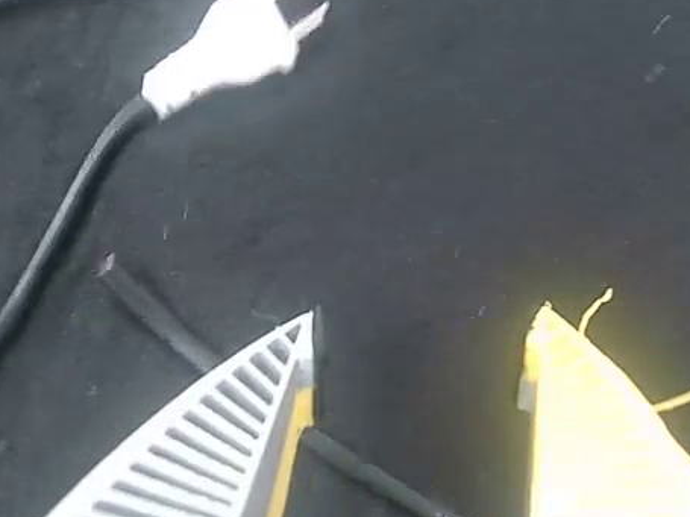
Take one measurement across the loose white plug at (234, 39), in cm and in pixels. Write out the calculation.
Physical span ≈ 2.2 cm
Endpoints: (206, 13), (272, 73)
Span in the image = √((272 − 206)² + (73 − 13)²) = 89 px
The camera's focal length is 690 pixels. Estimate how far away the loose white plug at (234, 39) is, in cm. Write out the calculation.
Depth = focal length × physical span / span in the image = 690 × 2.2 / 89 = 17.1 cm
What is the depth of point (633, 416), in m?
0.10
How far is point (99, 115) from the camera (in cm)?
17.7
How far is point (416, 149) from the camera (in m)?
0.20
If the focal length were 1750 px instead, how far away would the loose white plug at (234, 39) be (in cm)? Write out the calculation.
Depth = focal length × physical span / span in the image = 1750 × 2.2 / 89 = 43.3 cm
